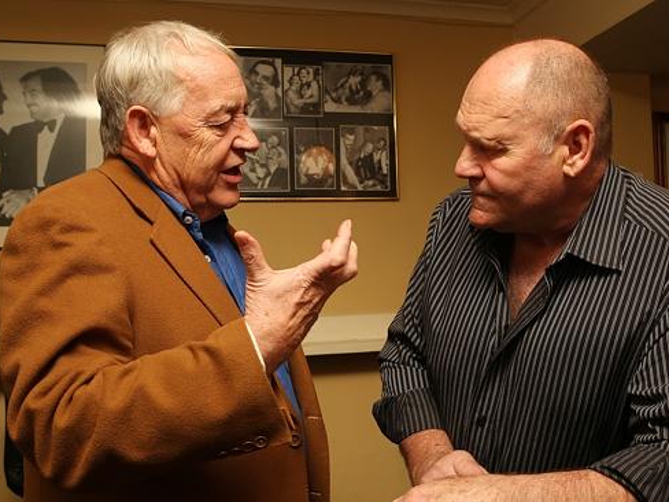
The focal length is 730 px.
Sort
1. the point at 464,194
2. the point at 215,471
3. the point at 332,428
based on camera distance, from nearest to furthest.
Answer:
the point at 215,471
the point at 464,194
the point at 332,428

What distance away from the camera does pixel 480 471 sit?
1.18m

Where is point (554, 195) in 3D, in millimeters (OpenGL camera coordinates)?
(399, 101, -1300)

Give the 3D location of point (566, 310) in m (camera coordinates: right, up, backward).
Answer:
(0.40, -0.10, -1.23)

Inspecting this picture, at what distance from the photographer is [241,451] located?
3.38 feet

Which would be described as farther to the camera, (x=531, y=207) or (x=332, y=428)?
(x=332, y=428)

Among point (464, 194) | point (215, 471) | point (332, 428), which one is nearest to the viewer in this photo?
point (215, 471)

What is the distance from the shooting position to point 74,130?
3151 mm

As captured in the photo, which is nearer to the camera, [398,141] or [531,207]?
[531,207]

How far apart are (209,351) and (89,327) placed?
167 mm

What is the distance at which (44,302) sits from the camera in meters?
1.00

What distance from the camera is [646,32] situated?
9.49 ft

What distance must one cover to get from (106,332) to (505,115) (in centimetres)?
75

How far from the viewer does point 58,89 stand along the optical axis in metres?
3.14

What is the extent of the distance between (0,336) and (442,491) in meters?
0.66

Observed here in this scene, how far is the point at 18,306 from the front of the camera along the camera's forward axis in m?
1.01

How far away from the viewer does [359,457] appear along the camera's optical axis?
11.0ft

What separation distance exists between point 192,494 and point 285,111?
96.3 inches

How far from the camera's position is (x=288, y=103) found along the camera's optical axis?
3354 mm

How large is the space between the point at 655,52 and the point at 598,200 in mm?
2207

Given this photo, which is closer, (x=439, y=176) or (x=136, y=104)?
(x=136, y=104)

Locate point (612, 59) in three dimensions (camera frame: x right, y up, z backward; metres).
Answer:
(1.26, 0.87, -3.24)

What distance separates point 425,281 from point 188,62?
0.65 metres
